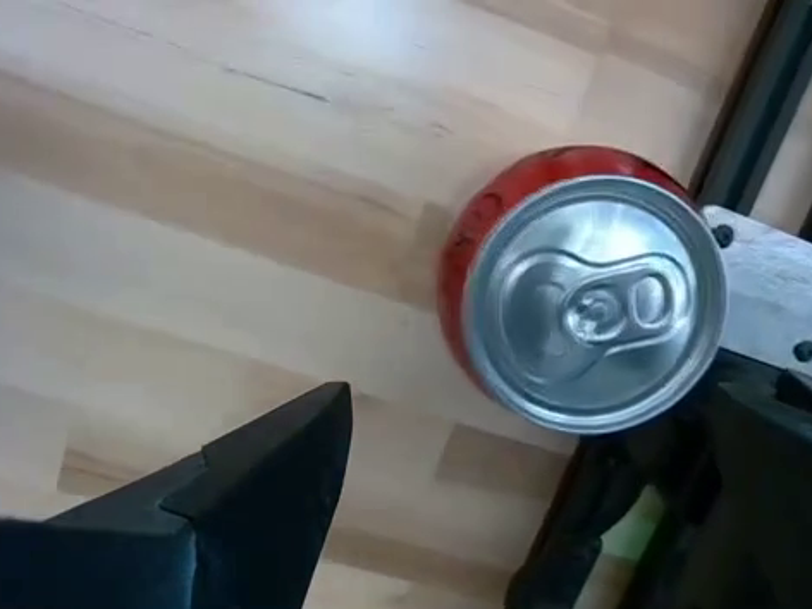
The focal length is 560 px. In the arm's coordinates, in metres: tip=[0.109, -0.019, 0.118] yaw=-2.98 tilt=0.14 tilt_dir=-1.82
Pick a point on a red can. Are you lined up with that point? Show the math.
Red can: pixel (587, 288)
Where the gripper would land: (526, 394)
Error right in the picture ≈ 0.012 m
Error up in the picture ≈ 0.022 m
Picture right, in the arm's axes = (cos(yaw), sin(yaw)) = (cos(-2.98), sin(-2.98)) = (-0.987, -0.161)
Picture up, in the arm's axes = (-sin(yaw), cos(yaw)) = (0.161, -0.987)
Move = error right * picture right + error up * picture up = 0.012 * (-0.987, -0.161) + 0.022 * (0.161, -0.987) = (-0.008, -0.024) m
New position = tip + move = (0.109, -0.019) + (-0.008, -0.024) = (0.101, -0.043) m
Distance to move = sqrt((-0.008)^2 + (-0.024)^2) = 0.025 m
Lined up (within 0.02 m)? 0.025 >= 0.02, so no
